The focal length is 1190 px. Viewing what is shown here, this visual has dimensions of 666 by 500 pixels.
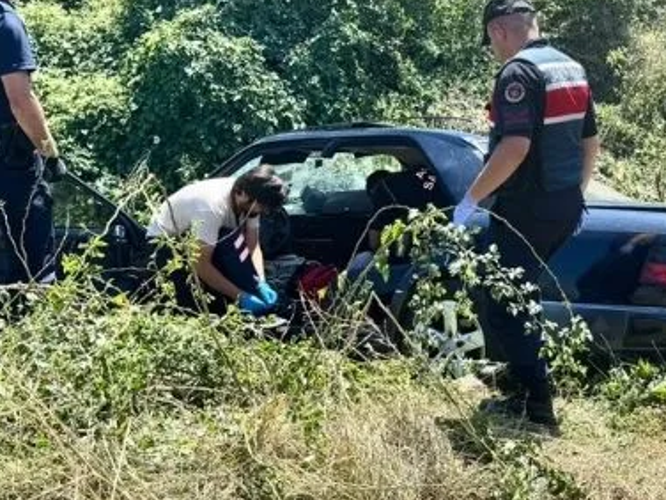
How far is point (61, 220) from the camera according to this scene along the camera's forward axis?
5882mm

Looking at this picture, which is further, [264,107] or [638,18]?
[638,18]

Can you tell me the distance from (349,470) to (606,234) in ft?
6.14

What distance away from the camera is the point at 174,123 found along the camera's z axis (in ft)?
34.2

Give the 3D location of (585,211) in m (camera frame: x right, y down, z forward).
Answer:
(1.13, -0.17, 5.28)

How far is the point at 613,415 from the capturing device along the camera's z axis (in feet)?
16.1

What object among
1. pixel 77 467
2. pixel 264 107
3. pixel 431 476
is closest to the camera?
pixel 77 467

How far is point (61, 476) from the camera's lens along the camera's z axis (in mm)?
3712

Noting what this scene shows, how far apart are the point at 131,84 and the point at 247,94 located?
1025mm

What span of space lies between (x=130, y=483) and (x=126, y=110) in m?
7.36

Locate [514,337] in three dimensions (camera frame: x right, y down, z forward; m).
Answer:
(0.71, 0.34, 4.64)

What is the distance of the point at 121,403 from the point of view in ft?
13.5

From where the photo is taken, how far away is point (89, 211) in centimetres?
591

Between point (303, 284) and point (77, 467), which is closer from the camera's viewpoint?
point (77, 467)

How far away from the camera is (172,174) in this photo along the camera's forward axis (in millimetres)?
10441

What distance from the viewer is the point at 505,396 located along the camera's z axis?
192 inches

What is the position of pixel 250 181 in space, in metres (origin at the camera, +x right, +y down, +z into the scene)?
(-0.37, -0.31, 5.50)

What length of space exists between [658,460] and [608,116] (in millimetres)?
9254

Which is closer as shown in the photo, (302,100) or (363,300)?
(363,300)

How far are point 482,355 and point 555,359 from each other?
461 millimetres

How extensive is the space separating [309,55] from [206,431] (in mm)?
7753

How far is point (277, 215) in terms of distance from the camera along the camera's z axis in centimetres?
615

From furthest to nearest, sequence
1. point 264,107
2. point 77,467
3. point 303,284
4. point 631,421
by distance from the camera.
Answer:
point 264,107 → point 303,284 → point 631,421 → point 77,467
